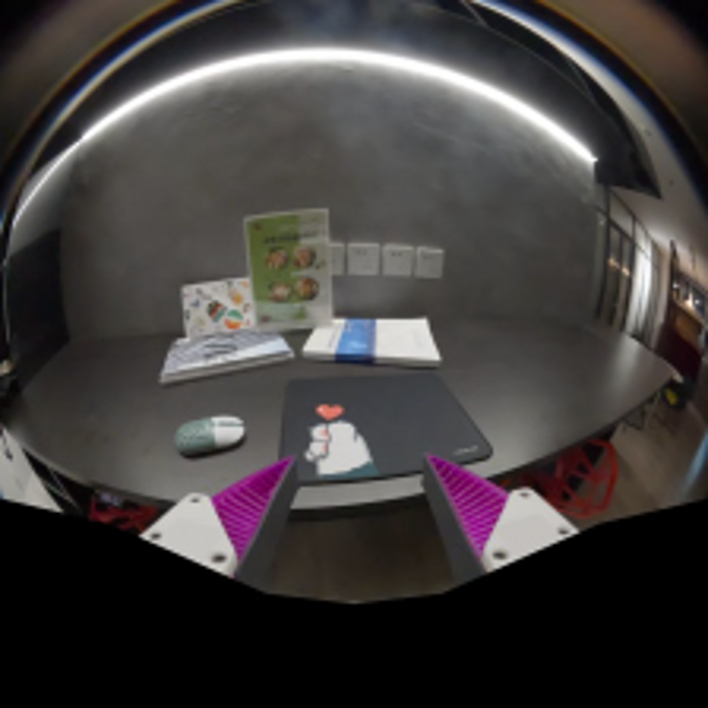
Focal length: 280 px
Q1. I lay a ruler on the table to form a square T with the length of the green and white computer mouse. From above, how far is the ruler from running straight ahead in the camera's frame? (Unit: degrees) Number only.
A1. 29

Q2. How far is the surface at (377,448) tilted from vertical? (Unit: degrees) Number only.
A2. 89

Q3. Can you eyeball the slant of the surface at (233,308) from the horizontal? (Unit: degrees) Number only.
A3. 74

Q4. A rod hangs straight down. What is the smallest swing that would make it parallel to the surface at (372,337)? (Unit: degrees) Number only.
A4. 88

